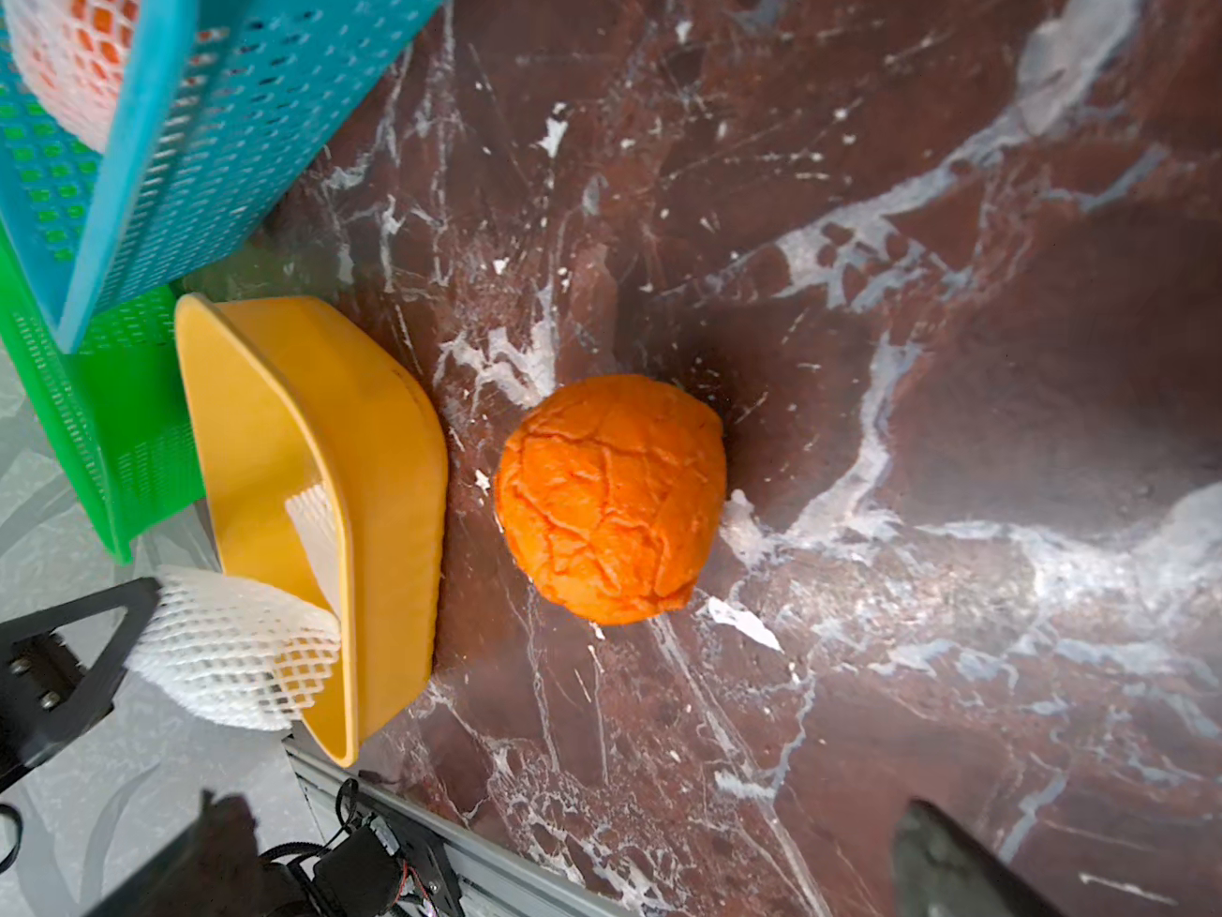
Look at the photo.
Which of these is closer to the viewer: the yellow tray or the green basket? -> yellow tray
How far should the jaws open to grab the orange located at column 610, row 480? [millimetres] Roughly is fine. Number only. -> 60
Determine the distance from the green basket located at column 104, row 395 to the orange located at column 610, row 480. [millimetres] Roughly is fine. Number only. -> 434
